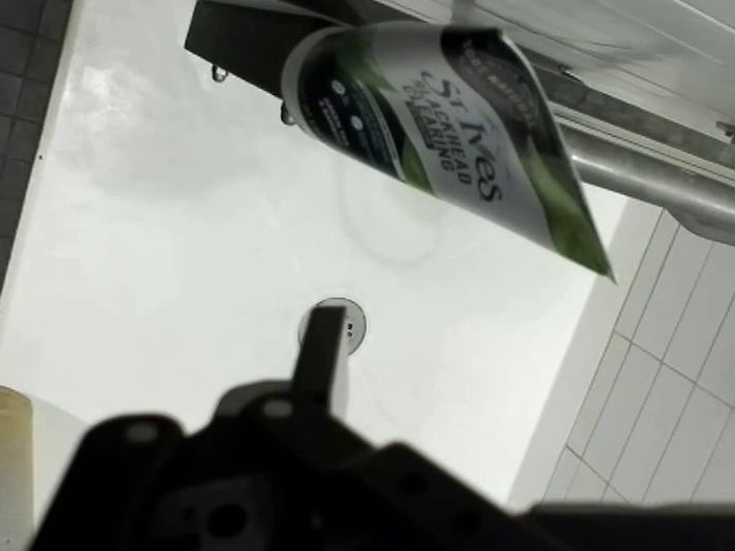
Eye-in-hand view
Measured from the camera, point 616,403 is 136.9 centimeters away.
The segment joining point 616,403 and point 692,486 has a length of 22.9 centimeters.
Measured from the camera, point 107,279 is 110.7 centimeters away.
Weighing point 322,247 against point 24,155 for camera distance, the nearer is point 24,155.
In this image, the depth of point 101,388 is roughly 115.7 centimeters.
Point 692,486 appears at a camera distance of 116.9 centimeters.
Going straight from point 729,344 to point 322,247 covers 65.2 centimeters.
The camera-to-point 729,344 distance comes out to 115.4 centimeters.
